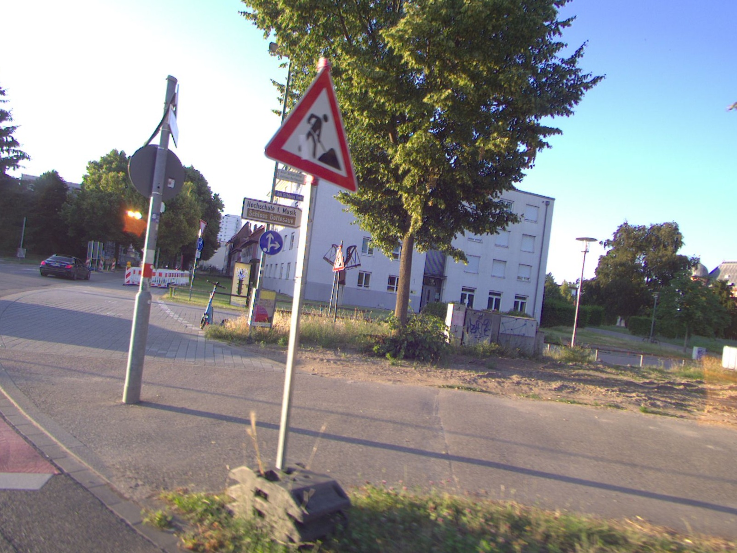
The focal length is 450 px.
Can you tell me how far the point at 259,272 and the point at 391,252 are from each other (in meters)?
51.5

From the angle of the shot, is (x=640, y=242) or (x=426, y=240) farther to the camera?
(x=640, y=242)

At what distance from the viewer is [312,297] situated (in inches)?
1418

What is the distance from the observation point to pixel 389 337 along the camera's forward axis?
1275 cm

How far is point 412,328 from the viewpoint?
11.3 m

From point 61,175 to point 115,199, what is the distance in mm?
17797

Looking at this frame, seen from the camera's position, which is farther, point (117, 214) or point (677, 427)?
point (117, 214)

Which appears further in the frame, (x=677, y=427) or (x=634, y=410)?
(x=634, y=410)

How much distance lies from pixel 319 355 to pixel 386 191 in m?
4.39

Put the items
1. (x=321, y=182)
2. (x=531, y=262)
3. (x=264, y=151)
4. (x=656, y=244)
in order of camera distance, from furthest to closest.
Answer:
(x=656, y=244) → (x=531, y=262) → (x=321, y=182) → (x=264, y=151)

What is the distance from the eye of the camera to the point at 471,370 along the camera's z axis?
10249 millimetres

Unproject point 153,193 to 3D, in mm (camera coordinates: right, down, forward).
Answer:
(-2341, -864, 4903)

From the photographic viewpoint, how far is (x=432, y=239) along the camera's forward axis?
1141cm

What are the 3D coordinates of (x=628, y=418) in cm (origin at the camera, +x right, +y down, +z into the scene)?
(414, 218, 733)

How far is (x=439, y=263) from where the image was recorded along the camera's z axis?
134 ft

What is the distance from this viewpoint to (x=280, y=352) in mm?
9742

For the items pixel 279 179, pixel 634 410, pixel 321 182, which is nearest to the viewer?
pixel 321 182

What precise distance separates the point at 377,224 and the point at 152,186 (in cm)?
711

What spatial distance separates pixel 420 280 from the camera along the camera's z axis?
39.2 m

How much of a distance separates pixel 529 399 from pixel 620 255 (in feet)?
237

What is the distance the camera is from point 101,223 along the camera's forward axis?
59122 mm

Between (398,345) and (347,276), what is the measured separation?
2623 centimetres

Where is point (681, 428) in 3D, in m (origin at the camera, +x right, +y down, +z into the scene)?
(4.77, 2.24, 7.02)
